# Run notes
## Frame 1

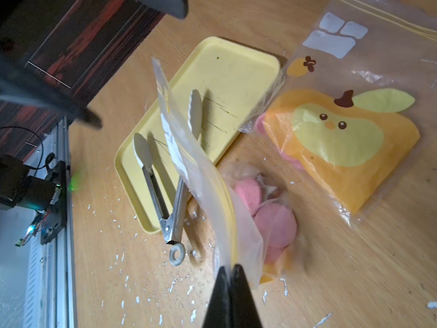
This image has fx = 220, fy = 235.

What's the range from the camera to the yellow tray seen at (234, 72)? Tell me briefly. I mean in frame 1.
The yellow tray seen at (234, 72) sits about 36.1 cm away.
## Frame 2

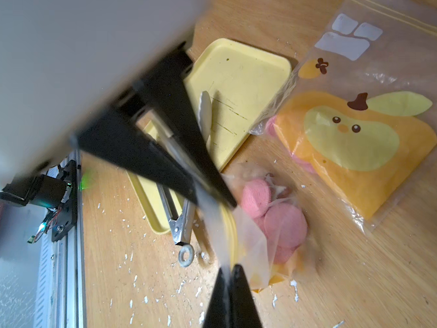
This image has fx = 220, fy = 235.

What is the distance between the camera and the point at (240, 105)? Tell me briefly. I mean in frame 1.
It's 32.7 cm away.
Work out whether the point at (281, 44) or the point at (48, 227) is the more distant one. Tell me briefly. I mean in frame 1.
The farther one is the point at (48, 227).
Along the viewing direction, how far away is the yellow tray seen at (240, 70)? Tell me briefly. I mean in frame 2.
About 36.7 cm.
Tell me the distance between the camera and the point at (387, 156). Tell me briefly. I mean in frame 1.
Close to 19.0 cm.
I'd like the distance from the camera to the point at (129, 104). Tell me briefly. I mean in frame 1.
Around 52.4 cm.
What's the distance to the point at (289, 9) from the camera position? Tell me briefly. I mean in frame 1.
Its depth is about 34.5 cm.
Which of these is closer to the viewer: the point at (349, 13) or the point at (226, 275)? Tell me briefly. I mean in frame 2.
It looks like the point at (226, 275) is nearer.
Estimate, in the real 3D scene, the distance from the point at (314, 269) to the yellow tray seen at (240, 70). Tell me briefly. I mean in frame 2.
That's roughly 29.3 cm.
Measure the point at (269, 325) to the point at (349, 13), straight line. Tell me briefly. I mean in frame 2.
Approximately 33.5 cm.
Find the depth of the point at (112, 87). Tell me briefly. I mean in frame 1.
Somewhere near 61.7 cm.
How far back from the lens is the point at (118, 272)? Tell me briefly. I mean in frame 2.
That's 35.8 cm.
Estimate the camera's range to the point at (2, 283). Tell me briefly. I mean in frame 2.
That's 56.7 cm.
